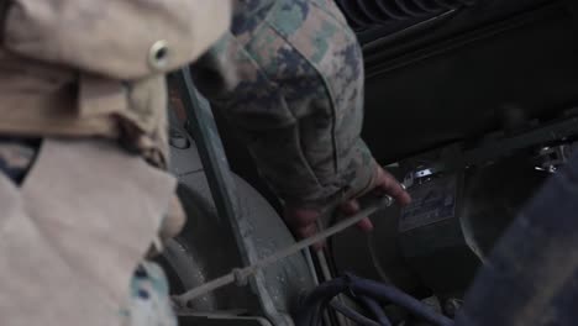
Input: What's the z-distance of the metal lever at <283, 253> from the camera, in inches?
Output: 60.2 inches
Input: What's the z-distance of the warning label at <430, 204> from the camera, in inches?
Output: 64.9 inches
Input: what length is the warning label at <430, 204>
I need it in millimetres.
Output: 92 millimetres
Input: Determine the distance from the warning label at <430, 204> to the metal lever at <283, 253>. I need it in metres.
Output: 0.226 metres
